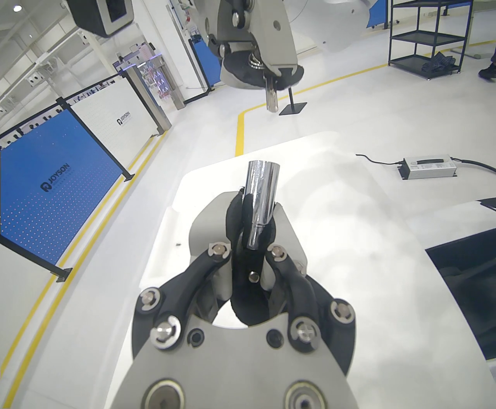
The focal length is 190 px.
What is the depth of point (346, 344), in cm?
5.9
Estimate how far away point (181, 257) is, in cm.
46.3
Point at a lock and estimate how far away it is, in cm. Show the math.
Location: (260, 201)
Endpoints: (252, 250), (264, 161)
Size in the image = √((264 - 252)² + (250 - 161)²) = 90 px
Actual size ≈ 5.2 cm
Distance from the camera = focal length × actual size / size in the image = 190 × 5.2 / 90 = 11.0 cm
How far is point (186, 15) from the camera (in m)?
3.861
